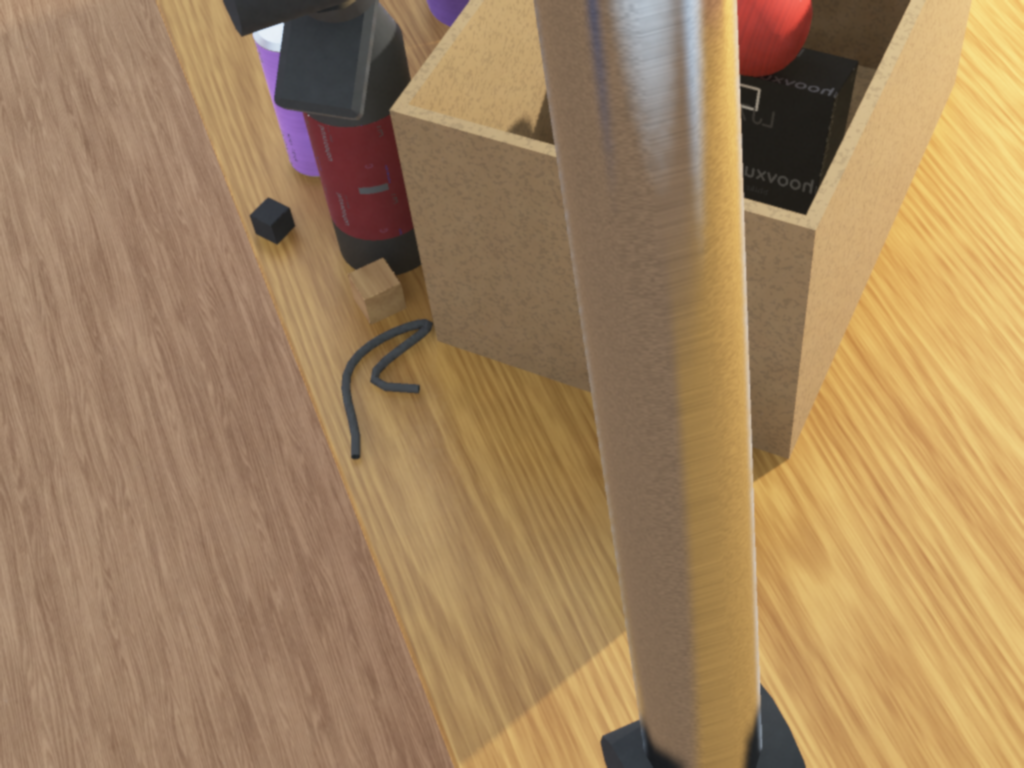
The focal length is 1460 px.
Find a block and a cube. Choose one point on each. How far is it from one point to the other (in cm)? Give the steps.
Block: pixel (272, 220), depth: about 108.8 cm
Cube: pixel (377, 291), depth: about 102.9 cm
Offset across the image: about 10.1 cm
Depth offset = 108.8 - 102.9 = 5.9 cm
Straight-line distance = sqrt(offset across the image^2 + depth offset^2) = sqrt(10.1^2 + 5.9^2) = 11.7 cm
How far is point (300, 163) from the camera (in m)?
1.130
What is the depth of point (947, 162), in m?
1.093
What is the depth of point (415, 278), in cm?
107.1
